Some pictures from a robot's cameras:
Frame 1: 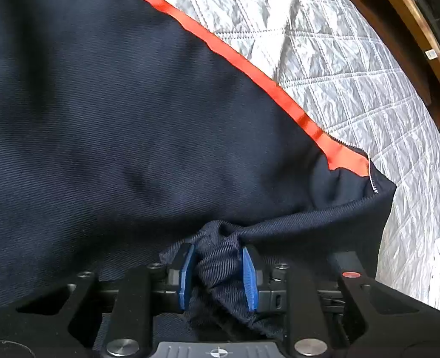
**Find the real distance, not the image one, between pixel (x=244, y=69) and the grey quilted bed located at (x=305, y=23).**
14.3 cm.

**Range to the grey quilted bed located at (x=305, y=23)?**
29.6 cm.

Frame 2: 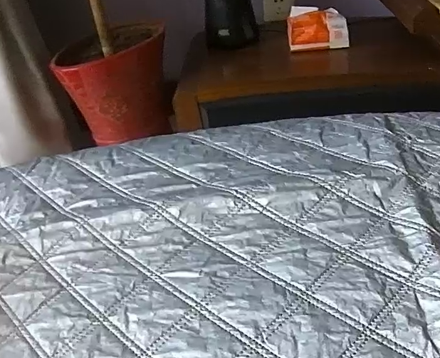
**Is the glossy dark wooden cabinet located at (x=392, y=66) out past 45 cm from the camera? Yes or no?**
Yes.

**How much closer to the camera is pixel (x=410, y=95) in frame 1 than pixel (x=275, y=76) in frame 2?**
46.6 cm.

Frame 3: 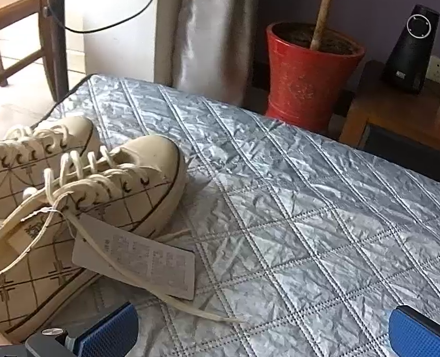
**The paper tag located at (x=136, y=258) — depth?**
30.6 cm.

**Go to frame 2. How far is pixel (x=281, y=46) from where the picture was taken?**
105.4 cm.

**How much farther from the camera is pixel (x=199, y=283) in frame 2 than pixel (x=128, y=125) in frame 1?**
17.4 cm.

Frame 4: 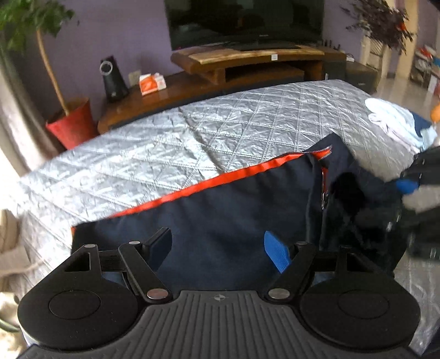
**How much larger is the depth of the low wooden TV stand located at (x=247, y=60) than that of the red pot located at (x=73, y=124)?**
15.7 cm.

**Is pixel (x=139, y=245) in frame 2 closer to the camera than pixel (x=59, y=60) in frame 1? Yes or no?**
No.

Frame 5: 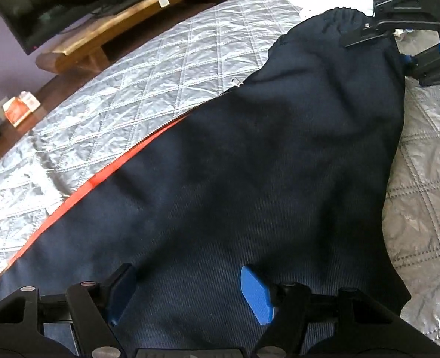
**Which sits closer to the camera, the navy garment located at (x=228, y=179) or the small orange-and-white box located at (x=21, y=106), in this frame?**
The navy garment.

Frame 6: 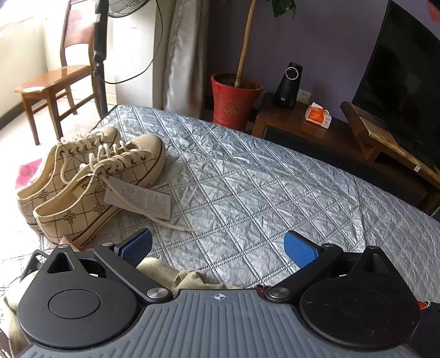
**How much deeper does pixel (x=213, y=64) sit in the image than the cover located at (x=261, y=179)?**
71.5 cm.

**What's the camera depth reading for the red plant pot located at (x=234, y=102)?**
87.7 cm.

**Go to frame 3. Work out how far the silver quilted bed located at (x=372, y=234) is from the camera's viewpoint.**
38.9 cm.

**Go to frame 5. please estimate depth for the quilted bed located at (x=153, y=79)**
36.7 cm.

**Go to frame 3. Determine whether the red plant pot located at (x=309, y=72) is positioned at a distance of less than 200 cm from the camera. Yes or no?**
Yes.

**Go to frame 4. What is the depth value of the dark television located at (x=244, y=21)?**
84.7 cm.

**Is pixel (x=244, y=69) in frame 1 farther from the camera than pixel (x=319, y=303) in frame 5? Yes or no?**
Yes.

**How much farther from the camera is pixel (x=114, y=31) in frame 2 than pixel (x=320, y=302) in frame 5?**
93.8 cm.

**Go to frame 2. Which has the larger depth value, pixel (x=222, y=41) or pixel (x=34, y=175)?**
Pixel (x=222, y=41).

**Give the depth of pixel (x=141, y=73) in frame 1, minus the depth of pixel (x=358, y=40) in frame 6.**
-59.5 cm.

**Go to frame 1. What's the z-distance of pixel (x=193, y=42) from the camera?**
18.1 cm.

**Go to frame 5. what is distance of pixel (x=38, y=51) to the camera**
96.4 cm.

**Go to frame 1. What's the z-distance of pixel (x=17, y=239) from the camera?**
11.9 cm.

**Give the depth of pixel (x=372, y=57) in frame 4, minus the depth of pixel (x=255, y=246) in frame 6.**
99.2 cm.

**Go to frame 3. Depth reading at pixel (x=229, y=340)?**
29.1 cm.

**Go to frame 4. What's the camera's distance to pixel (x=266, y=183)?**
26.9 cm.

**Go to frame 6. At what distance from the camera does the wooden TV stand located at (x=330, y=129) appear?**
95.5 cm.

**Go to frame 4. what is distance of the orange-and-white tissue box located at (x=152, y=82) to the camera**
90.2 cm.

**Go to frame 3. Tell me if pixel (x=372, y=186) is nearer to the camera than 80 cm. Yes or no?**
Yes.

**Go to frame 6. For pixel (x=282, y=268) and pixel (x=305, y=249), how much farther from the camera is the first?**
17.8 cm.

